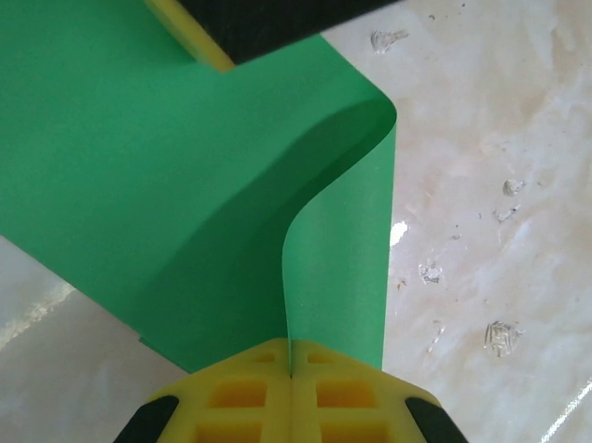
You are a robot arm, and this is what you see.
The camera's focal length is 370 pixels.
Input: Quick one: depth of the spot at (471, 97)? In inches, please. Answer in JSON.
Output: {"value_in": 5.0}
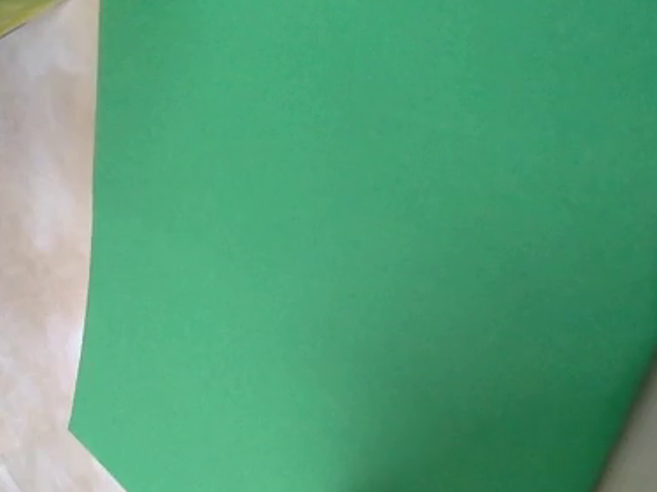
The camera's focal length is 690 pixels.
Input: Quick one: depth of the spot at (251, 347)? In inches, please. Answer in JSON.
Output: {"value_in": 3.8}
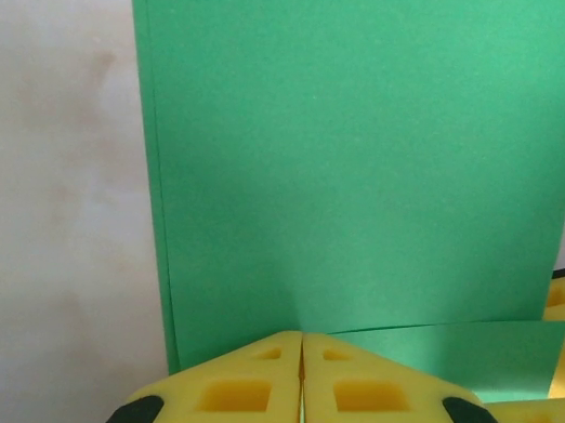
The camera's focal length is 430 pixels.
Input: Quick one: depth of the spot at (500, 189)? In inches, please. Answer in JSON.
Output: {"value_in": 3.8}
